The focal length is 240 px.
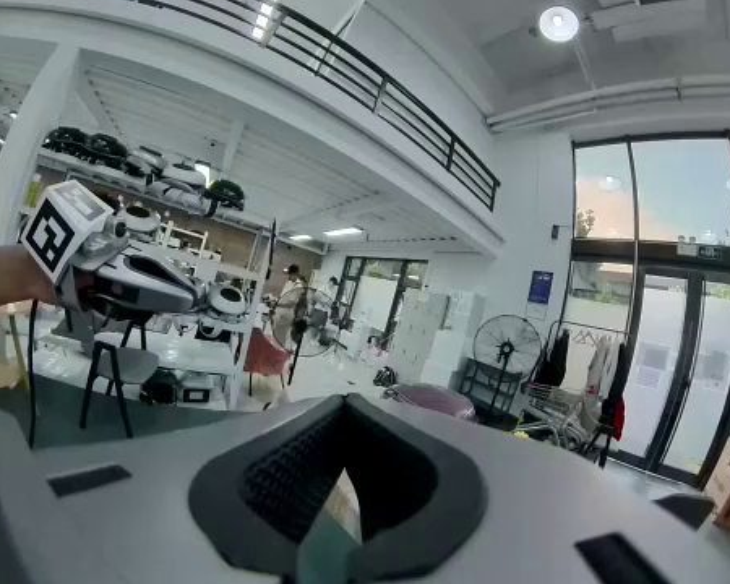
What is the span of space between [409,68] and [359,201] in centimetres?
207.2

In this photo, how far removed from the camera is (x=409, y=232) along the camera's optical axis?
4837 mm

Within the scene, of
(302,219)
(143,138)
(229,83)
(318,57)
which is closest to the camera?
(229,83)

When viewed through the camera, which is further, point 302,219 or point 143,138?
point 302,219

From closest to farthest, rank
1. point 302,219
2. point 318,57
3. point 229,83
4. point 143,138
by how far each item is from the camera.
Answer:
point 229,83
point 318,57
point 143,138
point 302,219

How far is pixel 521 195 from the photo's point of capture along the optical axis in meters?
3.57

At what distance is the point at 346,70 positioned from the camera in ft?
6.76

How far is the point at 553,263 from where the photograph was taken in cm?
304.6

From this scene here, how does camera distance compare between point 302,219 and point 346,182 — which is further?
point 302,219

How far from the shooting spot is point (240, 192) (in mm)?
1741

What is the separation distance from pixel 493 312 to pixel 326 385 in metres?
2.83

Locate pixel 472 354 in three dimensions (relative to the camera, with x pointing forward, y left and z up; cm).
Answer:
(365.8, -168.2, -97.8)

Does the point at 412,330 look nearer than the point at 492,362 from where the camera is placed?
No

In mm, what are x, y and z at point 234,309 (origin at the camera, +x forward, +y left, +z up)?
(1781, 1022, -142)

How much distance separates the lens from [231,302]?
177.8 centimetres

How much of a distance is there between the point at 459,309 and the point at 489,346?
0.72m

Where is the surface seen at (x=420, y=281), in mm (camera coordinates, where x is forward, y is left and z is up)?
(5202, -1197, 221)

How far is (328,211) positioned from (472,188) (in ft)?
8.36

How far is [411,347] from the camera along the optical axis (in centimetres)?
425.3

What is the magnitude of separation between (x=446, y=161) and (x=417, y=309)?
8.084 ft

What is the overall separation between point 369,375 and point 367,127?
4.20 meters

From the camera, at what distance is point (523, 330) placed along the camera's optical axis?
3174 millimetres

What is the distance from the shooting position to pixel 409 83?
2.66 meters
